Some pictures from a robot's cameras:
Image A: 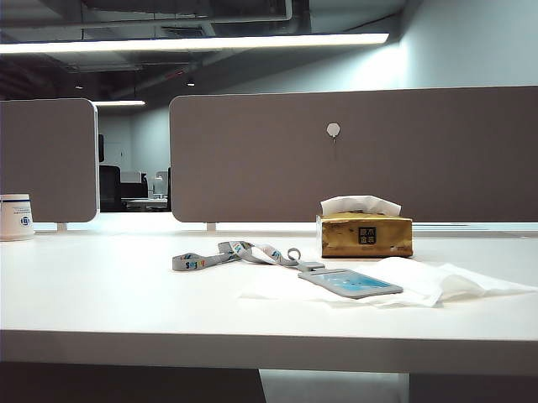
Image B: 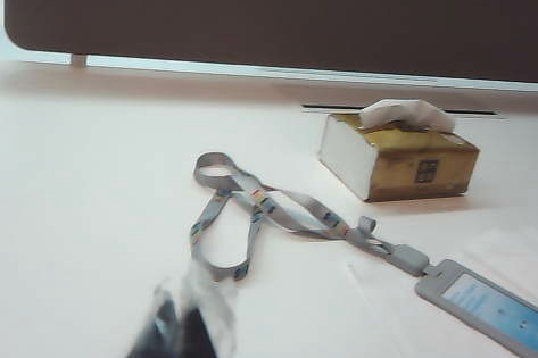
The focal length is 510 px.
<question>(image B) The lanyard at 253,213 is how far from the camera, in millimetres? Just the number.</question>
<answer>470</answer>
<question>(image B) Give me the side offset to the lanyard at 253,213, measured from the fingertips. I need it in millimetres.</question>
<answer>29 right</answer>
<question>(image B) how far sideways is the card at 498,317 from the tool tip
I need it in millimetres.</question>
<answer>211 right</answer>
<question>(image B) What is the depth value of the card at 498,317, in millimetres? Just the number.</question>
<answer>391</answer>
